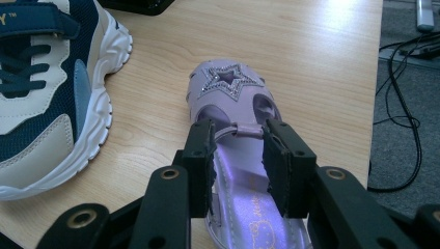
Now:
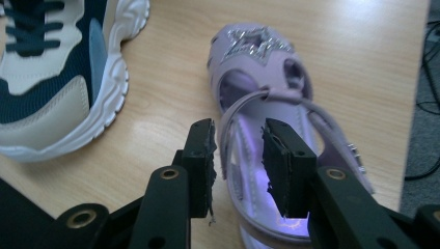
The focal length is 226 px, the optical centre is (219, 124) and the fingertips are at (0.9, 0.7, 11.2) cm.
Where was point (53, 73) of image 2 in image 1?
[38, 112]
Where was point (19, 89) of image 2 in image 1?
[4, 129]
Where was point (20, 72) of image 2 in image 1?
[5, 112]
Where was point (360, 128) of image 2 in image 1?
[327, 151]
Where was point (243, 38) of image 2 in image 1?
[217, 75]
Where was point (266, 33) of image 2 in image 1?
[238, 70]
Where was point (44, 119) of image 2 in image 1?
[28, 158]
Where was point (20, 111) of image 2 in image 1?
[4, 151]
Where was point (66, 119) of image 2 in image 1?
[51, 156]
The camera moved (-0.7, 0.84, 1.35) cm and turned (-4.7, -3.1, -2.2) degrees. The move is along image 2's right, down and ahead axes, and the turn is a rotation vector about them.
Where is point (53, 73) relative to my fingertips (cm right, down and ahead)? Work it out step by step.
Same point in image 1: (38, 112)
Lens distortion: small
Without the rotation = (38, 112) rotated by (4.7, 3.1, 2.2) degrees = (57, 88)
Shift in y = 88 - 73 = 15 px
Pixels from centre = 88 - 124 = -36 px
Depth = (focal length · move down - pixels from centre · move ahead) / shift = (226 · 0.84 - (-36) · 1.35) / 15 = (189.84 - (-48.6)) / 15 = 238.44 / 15 = 15.9 cm
Right of the camera = (x - centre x) · depth / focal length = (53 - 219) · 15.9 / 226 = -11.7 cm
Down from the camera = (y - centre y) · depth / focal length = (73 - 124) · 15.9 / 226 = -3.6 cm
From the fingertips = (right, down, depth) - fingertips = (-11.7, -3.6, 15.9) - (0.9, 0.7, 11.2) = (-12.6, -4.3, 4.7) cm
Between the fingers? no
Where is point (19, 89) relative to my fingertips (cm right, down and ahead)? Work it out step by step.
Same point in image 1: (4, 129)
Lens distortion: small
Without the rotation = (4, 129) rotated by (4.7, 3.1, 2.2) degrees = (26, 103)
Shift in y = 103 - 89 = 14 px
Pixels from centre = 103 - 124 = -21 px
Depth = (focal length · move down - pixels from centre · move ahead) / shift = (226 · 0.84 - (-21) · 1.35) / 14 = (189.84 - (-28.35)) / 14 = 218.19 / 14 = 15.6 cm
Right of the camera ≈ -14.0 cm
Down from the camera ≈ -2.4 cm
From the fingertips = (right, down, depth) - fingertips = (-14.0, -2.4, 15.6) - (0.9, 0.7, 11.2) = (-14.9, -3.1, 4.4) cm
Between the fingers? no
